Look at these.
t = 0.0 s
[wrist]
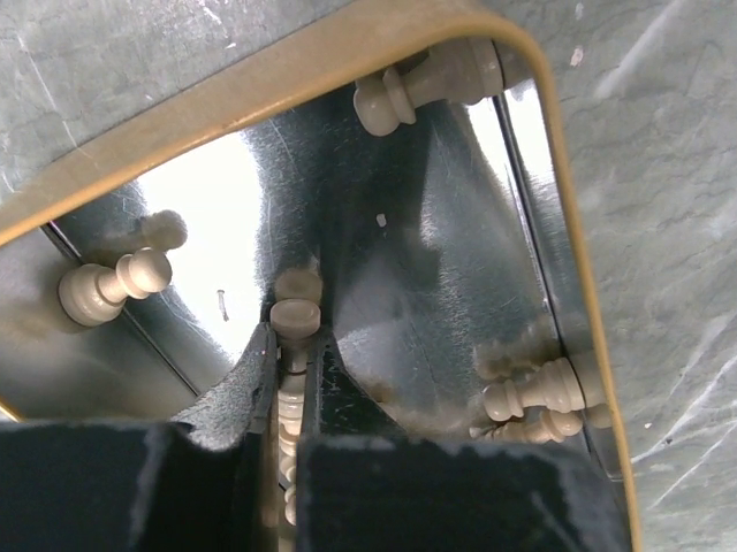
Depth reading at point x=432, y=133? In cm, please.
about 12 cm
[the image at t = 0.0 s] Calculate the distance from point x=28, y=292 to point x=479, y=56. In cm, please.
about 11 cm
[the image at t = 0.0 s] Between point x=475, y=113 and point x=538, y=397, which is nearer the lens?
point x=475, y=113
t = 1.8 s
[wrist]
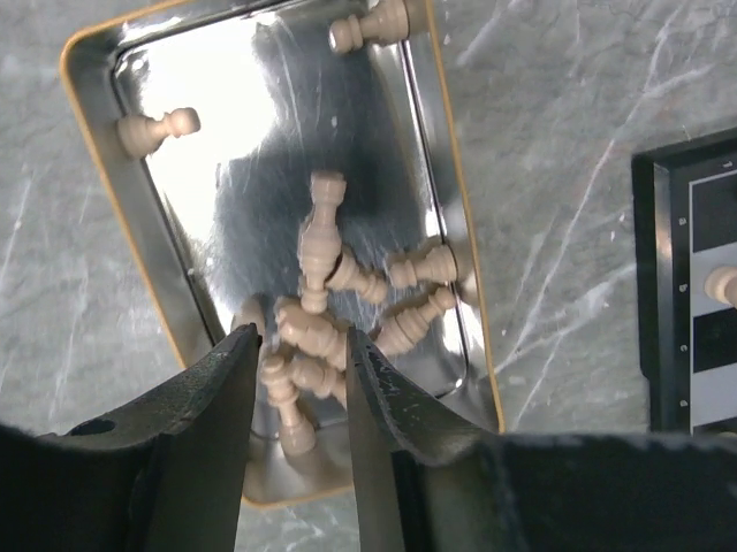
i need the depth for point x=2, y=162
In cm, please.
about 19 cm
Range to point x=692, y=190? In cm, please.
about 22 cm
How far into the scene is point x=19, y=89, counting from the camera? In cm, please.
about 18 cm
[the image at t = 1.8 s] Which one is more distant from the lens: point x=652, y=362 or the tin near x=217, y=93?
point x=652, y=362
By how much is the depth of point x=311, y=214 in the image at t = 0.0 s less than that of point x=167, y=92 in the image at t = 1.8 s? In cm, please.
6 cm
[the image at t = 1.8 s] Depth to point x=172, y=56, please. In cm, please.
about 19 cm
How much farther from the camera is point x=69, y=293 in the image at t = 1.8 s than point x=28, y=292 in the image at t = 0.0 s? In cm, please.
10 cm
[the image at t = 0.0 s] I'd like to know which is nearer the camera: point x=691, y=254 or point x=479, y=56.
point x=479, y=56
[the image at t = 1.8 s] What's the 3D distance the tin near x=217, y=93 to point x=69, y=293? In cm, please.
about 11 cm
